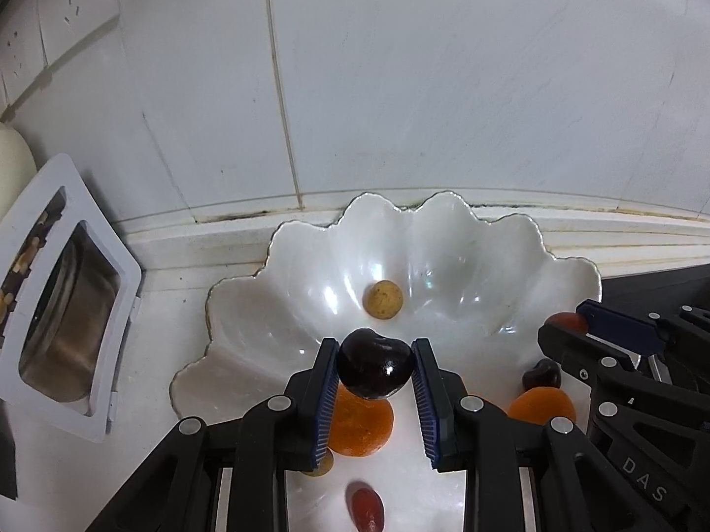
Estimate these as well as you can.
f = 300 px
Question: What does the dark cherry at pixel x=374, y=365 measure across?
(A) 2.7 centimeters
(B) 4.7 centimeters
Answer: (A) 2.7 centimeters

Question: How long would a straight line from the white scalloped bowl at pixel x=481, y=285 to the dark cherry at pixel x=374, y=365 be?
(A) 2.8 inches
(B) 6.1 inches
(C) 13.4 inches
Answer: (B) 6.1 inches

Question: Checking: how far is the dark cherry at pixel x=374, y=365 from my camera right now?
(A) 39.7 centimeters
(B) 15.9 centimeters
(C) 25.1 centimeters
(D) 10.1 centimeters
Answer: (D) 10.1 centimeters

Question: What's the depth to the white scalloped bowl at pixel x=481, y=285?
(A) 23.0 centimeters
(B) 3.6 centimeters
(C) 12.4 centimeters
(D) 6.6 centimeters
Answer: (A) 23.0 centimeters

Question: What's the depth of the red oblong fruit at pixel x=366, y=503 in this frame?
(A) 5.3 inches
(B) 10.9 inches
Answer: (A) 5.3 inches

